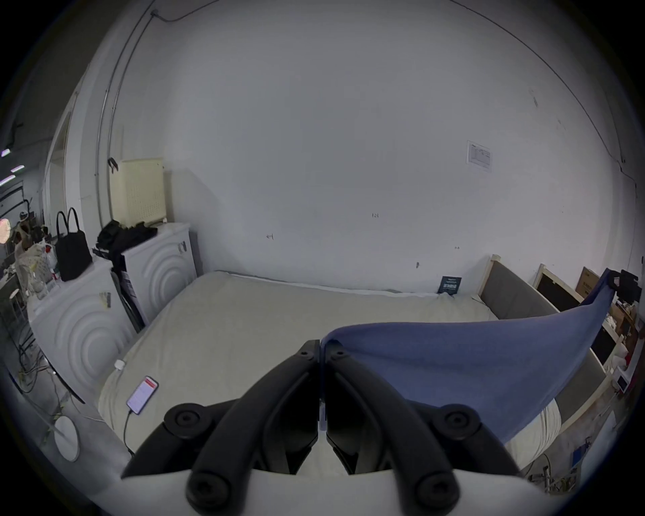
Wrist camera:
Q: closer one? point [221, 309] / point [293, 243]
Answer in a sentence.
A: Comparing how far point [221, 309] and point [293, 243] are from the camera, the nearer is point [221, 309].
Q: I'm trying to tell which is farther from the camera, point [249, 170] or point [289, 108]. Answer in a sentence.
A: Comparing point [249, 170] with point [289, 108], the object at greater depth is point [249, 170].
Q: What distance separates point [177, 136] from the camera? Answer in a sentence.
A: From where the picture was taken, point [177, 136] is about 985 millimetres away.
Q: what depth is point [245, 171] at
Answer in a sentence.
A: By my estimate, point [245, 171] is 1067 millimetres from the camera.
